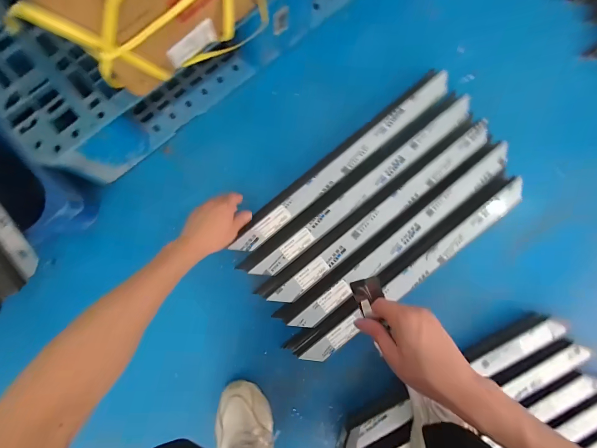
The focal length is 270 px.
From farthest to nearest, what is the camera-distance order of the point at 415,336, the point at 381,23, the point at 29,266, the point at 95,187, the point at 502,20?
the point at 381,23 > the point at 502,20 > the point at 95,187 > the point at 29,266 > the point at 415,336

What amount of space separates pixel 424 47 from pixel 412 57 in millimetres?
41

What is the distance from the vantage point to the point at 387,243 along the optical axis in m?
0.568

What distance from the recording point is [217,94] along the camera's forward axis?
0.603m

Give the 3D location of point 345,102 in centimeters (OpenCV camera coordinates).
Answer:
(17.6, -46.0, 102.7)

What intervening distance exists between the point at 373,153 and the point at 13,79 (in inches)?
25.50

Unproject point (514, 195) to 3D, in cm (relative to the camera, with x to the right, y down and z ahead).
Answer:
(46.4, -6.1, 58.4)

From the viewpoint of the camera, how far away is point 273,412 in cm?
58.3

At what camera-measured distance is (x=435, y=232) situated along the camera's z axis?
56.5cm

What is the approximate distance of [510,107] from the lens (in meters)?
0.834

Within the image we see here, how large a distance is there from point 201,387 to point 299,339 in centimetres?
21.5

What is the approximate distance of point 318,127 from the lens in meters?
1.073

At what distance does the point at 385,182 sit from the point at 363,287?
0.294 meters

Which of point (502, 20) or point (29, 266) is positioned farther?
point (502, 20)

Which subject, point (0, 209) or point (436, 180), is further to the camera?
point (436, 180)

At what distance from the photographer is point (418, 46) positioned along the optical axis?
0.877 m

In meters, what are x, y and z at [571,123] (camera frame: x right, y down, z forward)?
(0.745, -0.275, 0.742)

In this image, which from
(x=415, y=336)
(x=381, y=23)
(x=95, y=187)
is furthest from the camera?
(x=381, y=23)

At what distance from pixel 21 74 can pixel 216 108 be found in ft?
1.055

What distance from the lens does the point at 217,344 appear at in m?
0.573

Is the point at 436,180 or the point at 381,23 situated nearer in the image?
the point at 436,180

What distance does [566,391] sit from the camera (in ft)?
1.867

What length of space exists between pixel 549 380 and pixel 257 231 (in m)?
0.674
